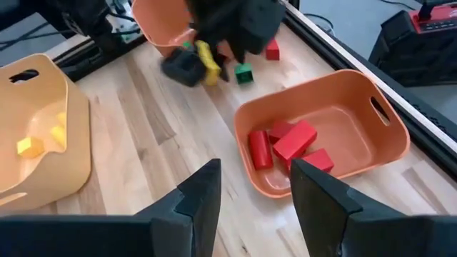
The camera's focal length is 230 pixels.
Question: the depth at the large orange bin near 40,178?
A: 35 centimeters
B: 10 centimeters
C: 19 centimeters
Answer: A: 35 centimeters

Question: Measure how far the green block near 243,72 is from the gripper's fingertips.
A: 36 centimeters
B: 50 centimeters
C: 25 centimeters
Answer: A: 36 centimeters

Question: Do I correct left or right to get aligned with the red block near 258,136?
A: right
B: left
Answer: A: right

Question: The large orange bin near 40,178: lateral and vertical shift needed to align the TCP?
A: left 30 centimeters, down 14 centimeters
B: right 30 centimeters, up 14 centimeters
C: left 30 centimeters, up 14 centimeters
D: right 30 centimeters, down 14 centimeters
Answer: A: left 30 centimeters, down 14 centimeters

